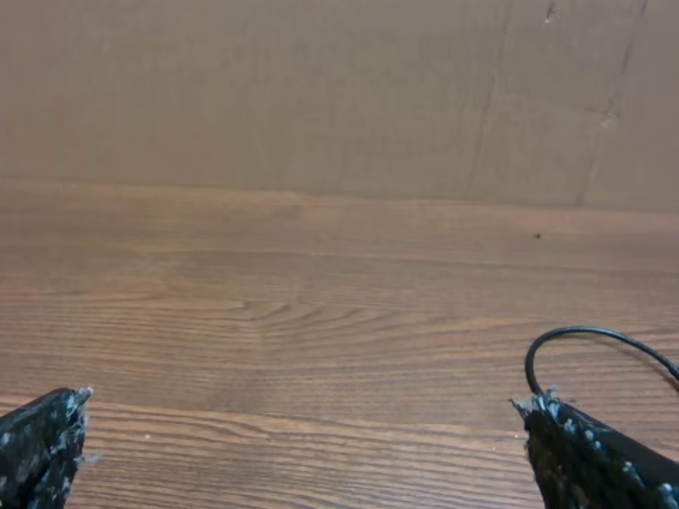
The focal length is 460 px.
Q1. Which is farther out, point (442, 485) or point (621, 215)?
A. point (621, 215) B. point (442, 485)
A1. A.

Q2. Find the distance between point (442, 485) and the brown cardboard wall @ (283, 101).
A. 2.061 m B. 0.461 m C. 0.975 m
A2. B.

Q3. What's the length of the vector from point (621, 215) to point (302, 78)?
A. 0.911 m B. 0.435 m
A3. B.

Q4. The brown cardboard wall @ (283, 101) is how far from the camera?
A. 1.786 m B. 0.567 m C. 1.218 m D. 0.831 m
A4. B.

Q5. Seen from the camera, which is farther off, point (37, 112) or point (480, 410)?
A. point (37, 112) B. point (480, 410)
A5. A.

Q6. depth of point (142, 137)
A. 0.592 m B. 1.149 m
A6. A.

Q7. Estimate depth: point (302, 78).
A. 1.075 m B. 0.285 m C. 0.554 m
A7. C.

